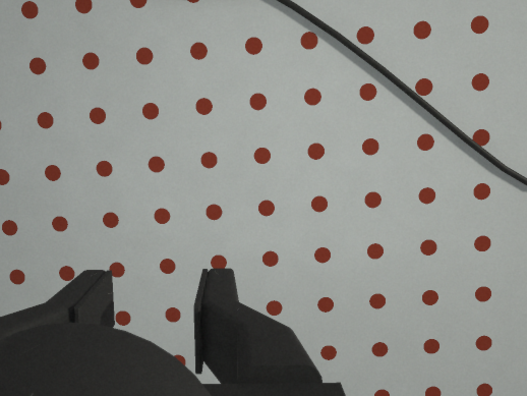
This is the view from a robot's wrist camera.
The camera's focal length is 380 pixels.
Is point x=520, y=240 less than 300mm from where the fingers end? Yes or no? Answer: yes
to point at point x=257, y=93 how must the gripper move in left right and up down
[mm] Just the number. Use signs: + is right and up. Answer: [39, 78]
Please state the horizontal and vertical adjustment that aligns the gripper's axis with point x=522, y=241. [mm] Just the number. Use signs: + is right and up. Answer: [178, 1]
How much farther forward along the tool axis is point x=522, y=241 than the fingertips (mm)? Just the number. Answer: 62
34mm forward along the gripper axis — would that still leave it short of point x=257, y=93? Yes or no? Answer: yes
